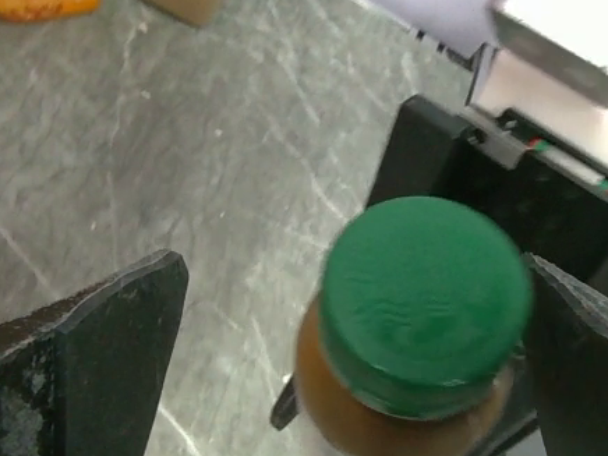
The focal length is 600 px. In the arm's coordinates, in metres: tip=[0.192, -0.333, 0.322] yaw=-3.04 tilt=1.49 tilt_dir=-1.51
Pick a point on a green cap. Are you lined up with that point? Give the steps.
Green cap: at (424, 287)
Where the gripper would land, going straight down: (347, 264)
Offset right in the picture ≈ 0.000 m
Offset up in the picture ≈ -0.021 m
Picture right, in the arm's axes = (cos(yaw), sin(yaw)) = (cos(-3.04), sin(-3.04)) = (-0.995, -0.101)
Picture up, in the arm's axes = (-sin(yaw), cos(yaw)) = (0.101, -0.995)
Move = offset right × picture right + offset up × picture up = 0.000 × (-0.995, -0.101) + (-0.021) × (0.101, -0.995) = (-0.002, 0.021) m
Target = tip + move = (0.192, -0.333) + (-0.002, 0.021) = (0.190, -0.312) m
Length of the move = √((-0.002)² + 0.021²) = 0.021 m
Lined up (within 0.02 m)? 0.021 ≥ 0.02, so no
